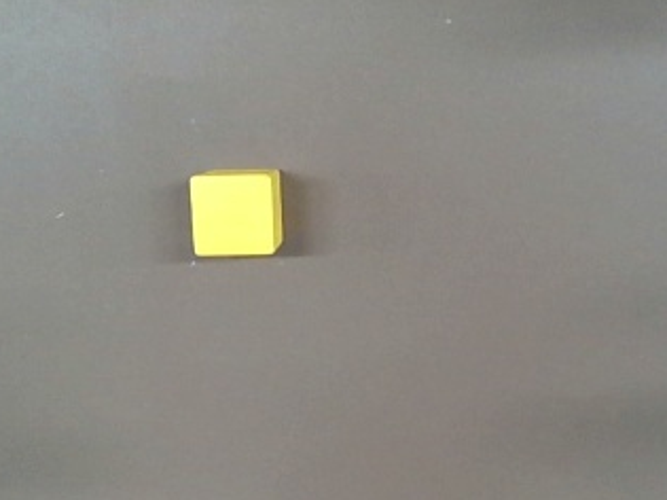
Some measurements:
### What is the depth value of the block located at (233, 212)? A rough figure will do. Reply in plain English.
I'd say 50 centimetres.

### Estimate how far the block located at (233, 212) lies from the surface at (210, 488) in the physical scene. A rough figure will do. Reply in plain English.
Around 21 centimetres.

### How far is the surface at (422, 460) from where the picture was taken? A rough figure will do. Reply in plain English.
Maybe 57 centimetres.

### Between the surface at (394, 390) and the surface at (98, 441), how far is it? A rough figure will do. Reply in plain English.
I get 22 centimetres.

